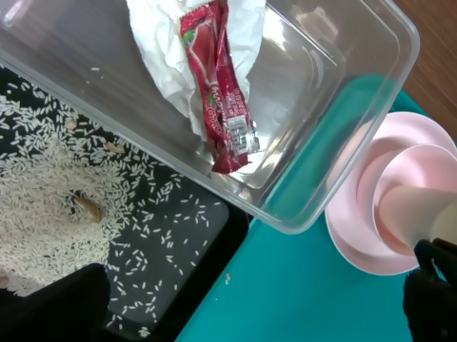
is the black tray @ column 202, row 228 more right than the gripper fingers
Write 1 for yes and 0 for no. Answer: 0
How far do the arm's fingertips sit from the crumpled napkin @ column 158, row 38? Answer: 21.8 cm
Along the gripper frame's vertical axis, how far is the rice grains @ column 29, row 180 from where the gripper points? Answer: down: 4.9 cm
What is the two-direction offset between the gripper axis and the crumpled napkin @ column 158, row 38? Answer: left: 7.9 cm / up: 6.0 cm
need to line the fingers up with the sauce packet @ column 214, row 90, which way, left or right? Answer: left
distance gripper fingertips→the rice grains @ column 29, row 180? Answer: 25.5 cm
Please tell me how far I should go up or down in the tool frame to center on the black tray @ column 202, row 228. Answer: down: 11.4 cm
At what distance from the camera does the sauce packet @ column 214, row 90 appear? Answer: 24.7 cm
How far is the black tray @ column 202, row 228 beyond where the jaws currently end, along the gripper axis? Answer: 18.1 cm
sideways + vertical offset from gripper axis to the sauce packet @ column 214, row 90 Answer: left: 3.5 cm / up: 2.2 cm
